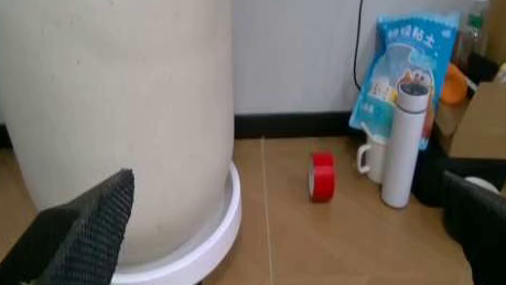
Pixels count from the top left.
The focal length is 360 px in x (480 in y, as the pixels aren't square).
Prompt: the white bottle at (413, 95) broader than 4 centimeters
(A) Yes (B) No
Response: A

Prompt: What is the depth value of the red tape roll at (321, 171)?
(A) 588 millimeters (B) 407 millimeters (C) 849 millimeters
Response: C

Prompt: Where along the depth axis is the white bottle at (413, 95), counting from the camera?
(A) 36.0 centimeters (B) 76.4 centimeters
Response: B

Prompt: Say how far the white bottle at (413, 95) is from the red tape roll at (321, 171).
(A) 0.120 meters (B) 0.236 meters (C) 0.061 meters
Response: B

